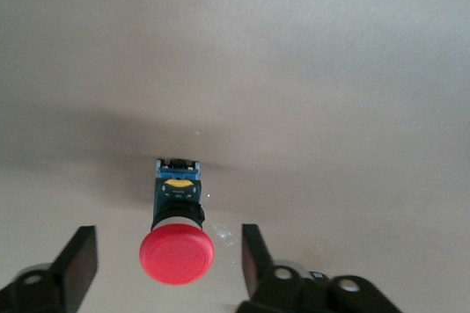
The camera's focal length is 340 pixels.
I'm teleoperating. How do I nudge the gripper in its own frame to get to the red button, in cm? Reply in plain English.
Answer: Travel 0.3 centimetres right, 0.9 centimetres down and 0.5 centimetres forward.
